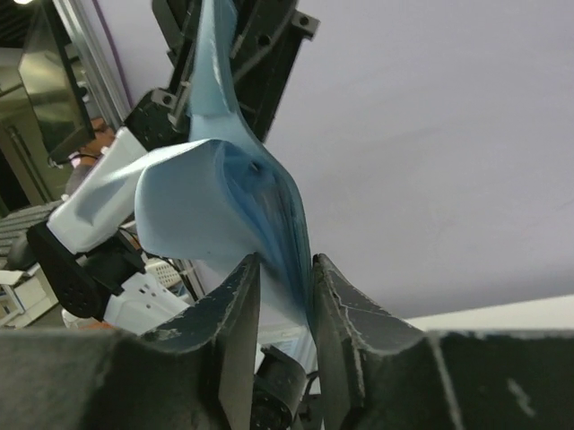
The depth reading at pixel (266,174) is 143 millimeters.
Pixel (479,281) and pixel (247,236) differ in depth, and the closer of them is pixel (247,236).
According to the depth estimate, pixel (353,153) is 667 millimeters from the camera.
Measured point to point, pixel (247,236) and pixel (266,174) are 25 millimeters apart.
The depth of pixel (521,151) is 599 millimeters.
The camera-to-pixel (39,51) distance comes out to 649 millimeters.
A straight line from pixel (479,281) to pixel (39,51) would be 859 millimeters long.
